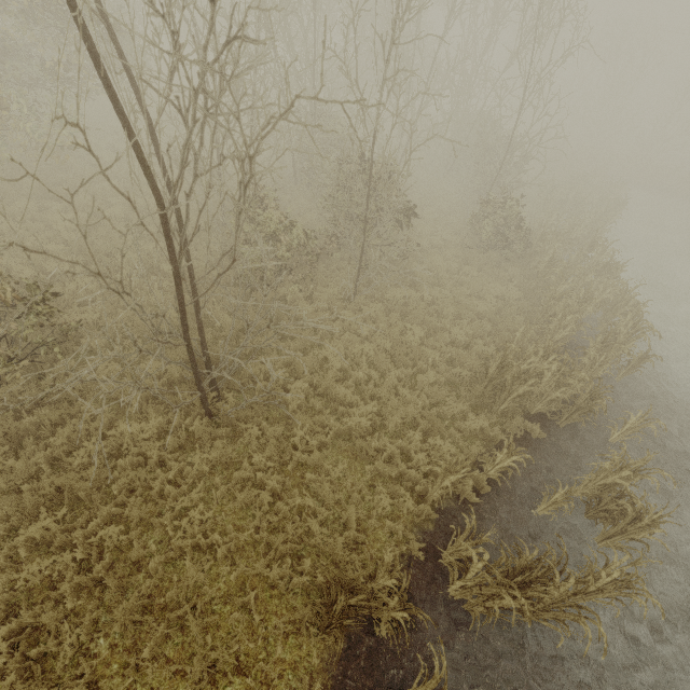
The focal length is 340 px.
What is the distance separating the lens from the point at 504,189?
13.8 meters

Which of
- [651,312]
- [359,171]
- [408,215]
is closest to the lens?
[359,171]

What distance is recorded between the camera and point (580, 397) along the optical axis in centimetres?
850

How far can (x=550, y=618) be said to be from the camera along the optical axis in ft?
17.5

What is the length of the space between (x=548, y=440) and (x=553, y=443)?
0.45ft

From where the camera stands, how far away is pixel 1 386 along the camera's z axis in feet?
21.4

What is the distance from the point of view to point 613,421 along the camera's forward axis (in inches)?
378

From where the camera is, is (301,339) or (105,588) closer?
(105,588)

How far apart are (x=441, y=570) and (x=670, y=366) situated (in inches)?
463

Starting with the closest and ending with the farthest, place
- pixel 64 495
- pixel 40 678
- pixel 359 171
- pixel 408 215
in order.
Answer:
pixel 40 678 → pixel 64 495 → pixel 359 171 → pixel 408 215

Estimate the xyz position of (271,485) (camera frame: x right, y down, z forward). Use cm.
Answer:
(-138, 262, 643)

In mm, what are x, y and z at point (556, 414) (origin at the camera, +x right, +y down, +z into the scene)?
(5747, 1886, 9359)

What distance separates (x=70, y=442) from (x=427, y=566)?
22.9 ft

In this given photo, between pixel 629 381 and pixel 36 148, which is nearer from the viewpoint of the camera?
pixel 629 381

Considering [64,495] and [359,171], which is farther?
[359,171]

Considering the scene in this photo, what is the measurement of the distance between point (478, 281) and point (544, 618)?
10458 mm

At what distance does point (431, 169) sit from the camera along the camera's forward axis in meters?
22.8

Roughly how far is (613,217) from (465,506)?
20396mm

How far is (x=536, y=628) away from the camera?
5.84 metres

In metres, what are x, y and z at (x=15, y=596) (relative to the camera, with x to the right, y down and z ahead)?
(-4.72, 3.61, 4.94)

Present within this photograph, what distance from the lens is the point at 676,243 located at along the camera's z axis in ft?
72.7
